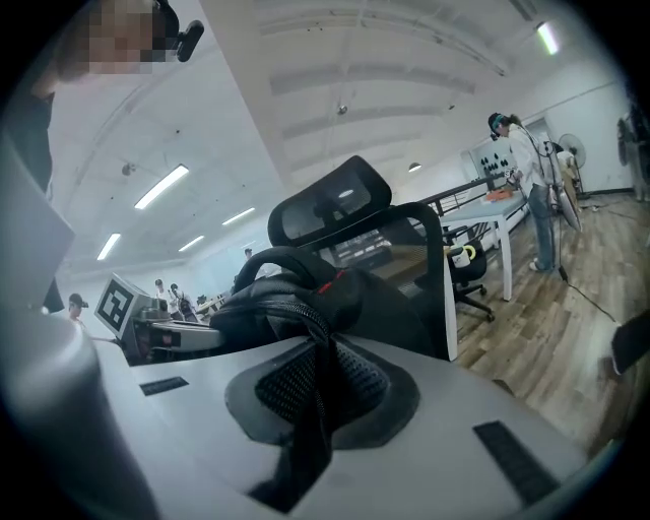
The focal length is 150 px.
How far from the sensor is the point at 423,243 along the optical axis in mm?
345

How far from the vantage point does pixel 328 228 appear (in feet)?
1.40

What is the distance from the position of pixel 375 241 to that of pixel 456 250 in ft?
2.63

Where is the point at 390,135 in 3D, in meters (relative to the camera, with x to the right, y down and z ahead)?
(2.196, -4.203, 4.161)

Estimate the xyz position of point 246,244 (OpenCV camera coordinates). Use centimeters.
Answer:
(-319.6, -60.2, 576.3)

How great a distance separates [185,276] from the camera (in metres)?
5.30

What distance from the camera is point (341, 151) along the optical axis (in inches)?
177.72

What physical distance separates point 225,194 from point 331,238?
5.36 m

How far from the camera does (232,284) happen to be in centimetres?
556.5

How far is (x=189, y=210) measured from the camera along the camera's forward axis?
387.0cm

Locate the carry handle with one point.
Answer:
(266, 260)

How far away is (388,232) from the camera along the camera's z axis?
0.38m

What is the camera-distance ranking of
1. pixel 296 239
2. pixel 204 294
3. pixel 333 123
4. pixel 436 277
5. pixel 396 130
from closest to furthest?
pixel 436 277 < pixel 296 239 < pixel 333 123 < pixel 396 130 < pixel 204 294

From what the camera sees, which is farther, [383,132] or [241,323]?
[383,132]

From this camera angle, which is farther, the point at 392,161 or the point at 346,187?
the point at 392,161

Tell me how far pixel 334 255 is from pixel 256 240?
6063mm

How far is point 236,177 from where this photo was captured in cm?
366.8

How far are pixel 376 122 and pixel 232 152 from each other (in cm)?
388.3
